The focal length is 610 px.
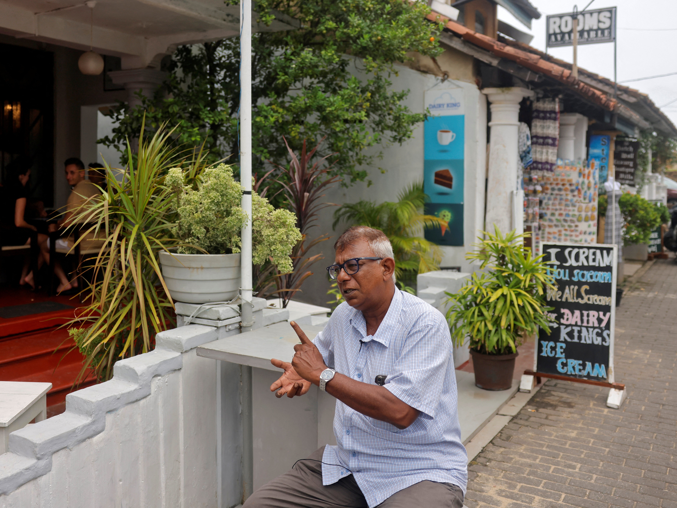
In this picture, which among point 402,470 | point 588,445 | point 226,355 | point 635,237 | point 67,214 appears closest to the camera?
point 402,470

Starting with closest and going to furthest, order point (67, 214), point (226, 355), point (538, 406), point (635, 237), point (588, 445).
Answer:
point (226, 355)
point (588, 445)
point (538, 406)
point (67, 214)
point (635, 237)

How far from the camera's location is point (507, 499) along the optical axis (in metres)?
3.88

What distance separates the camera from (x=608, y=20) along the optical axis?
10.4m

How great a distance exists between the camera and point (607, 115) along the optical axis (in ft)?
33.7

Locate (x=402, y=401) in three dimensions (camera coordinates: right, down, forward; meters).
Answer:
(0.23, 0.52, 2.16)

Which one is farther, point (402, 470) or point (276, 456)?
point (276, 456)

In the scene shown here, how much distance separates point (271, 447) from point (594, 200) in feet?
26.5

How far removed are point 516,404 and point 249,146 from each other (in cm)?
360

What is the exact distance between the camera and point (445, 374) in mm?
2374

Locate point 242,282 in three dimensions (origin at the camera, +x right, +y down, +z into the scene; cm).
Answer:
(-55, 16, 347)

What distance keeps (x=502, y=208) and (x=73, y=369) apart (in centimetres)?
538

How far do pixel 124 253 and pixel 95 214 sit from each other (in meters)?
0.33

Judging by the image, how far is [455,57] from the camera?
303 inches

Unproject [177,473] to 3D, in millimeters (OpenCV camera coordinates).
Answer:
(-842, 1146, 3153)

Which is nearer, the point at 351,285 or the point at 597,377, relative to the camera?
the point at 351,285

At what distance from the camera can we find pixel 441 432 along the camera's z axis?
2321 mm

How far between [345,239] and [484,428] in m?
3.21

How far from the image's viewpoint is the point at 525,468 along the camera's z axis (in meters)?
4.31

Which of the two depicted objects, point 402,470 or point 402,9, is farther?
point 402,9

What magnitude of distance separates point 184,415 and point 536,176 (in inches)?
269

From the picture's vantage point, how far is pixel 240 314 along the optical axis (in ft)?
11.6

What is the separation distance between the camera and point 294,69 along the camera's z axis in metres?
6.14
